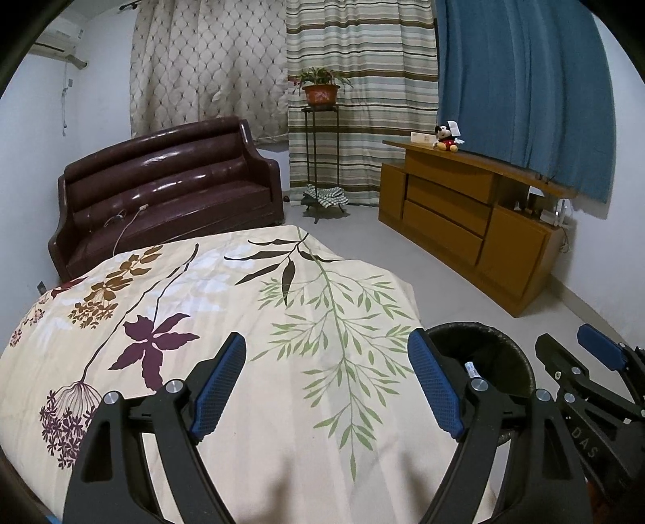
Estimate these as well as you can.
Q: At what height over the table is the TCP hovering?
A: The drop is 0.100 metres.
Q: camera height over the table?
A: The camera is at 0.201 metres.
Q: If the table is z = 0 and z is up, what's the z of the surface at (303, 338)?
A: It's 0.000 metres up.
